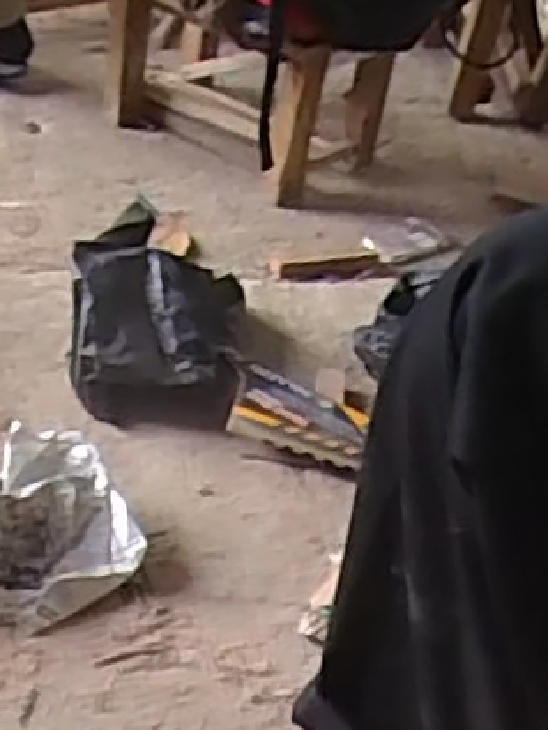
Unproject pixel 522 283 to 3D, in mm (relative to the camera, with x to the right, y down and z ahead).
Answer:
(81, -26, 395)

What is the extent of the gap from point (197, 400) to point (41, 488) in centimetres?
21.2

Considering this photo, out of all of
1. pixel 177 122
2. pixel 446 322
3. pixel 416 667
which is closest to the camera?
pixel 446 322

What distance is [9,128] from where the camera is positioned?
63.07 inches

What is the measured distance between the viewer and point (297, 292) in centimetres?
135.3

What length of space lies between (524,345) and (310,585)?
23.69 inches

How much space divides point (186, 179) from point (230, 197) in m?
0.078

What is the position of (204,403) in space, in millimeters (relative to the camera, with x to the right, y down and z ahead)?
(-66, 37, 1094)

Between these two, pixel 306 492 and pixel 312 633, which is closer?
pixel 312 633

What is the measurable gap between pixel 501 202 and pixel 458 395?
4.322 feet

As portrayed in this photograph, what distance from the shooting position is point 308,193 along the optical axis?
5.259 feet

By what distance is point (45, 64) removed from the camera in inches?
68.12

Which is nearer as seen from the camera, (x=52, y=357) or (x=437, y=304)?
(x=437, y=304)

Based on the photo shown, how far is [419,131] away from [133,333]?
872mm

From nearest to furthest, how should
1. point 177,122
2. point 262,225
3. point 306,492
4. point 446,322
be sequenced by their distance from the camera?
1. point 446,322
2. point 306,492
3. point 262,225
4. point 177,122

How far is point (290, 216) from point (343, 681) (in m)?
1.039

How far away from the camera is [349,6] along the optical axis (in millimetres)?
1443

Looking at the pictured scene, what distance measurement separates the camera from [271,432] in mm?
1064

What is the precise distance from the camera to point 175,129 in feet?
5.524

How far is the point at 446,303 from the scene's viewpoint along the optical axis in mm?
431

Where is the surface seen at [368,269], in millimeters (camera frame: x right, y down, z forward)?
(112, -112, 1419)

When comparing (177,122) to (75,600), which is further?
(177,122)

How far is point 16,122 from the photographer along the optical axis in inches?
63.45
